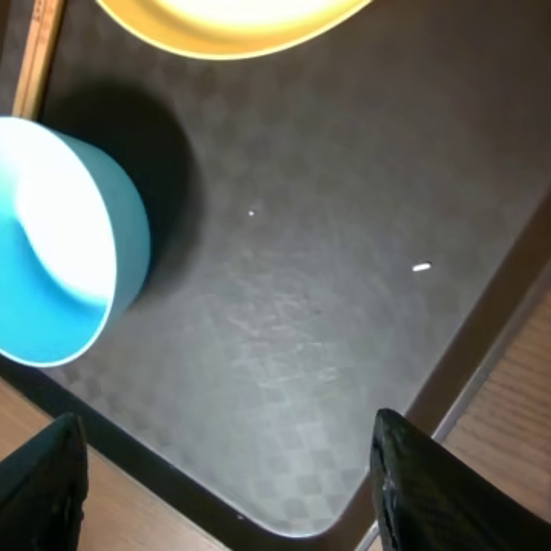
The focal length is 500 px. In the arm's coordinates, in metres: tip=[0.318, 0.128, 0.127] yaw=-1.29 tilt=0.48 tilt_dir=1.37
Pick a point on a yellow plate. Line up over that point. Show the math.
Yellow plate: at (208, 29)
Where the gripper would land: (353, 292)
Error right in the image ≈ -0.066 m
Error up in the image ≈ 0.113 m
Image right, in the arm's axes = (cos(yaw), sin(yaw)) = (cos(-1.29), sin(-1.29)) = (0.277, -0.961)
Image up, in the arm's axes = (-sin(yaw), cos(yaw)) = (0.961, 0.277)
Move = error right × image right + error up × image up = -0.066 × (0.277, -0.961) + 0.113 × (0.961, 0.277) = (0.090, 0.095) m
Target = tip + move = (0.318, 0.128) + (0.090, 0.095) = (0.408, 0.223) m
Distance to move = √(0.090² + 0.095²) = 0.131 m
Lined up already (within 0.02 m)? 0.131 ≥ 0.02, so no
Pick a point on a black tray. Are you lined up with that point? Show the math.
Black tray: at (384, 150)
Where the gripper would land: (353, 292)
Error right in the image ≈ 0.009 m
Error up in the image ≈ 0.061 m
Image right, in the arm's axes = (cos(yaw), sin(yaw)) = (cos(-1.29), sin(-1.29)) = (0.277, -0.961)
Image up, in the arm's axes = (-sin(yaw), cos(yaw)) = (0.961, 0.277)
Move = error right × image right + error up × image up = 0.009 × (0.277, -0.961) + 0.061 × (0.961, 0.277) = (0.061, 0.008) m
Target = tip + move = (0.318, 0.128) + (0.061, 0.008) = (0.379, 0.136) m
Distance to move = √(0.061² + 0.008²) = 0.062 m
Lined up (within 0.02 m)? 0.062 ≥ 0.02, so no
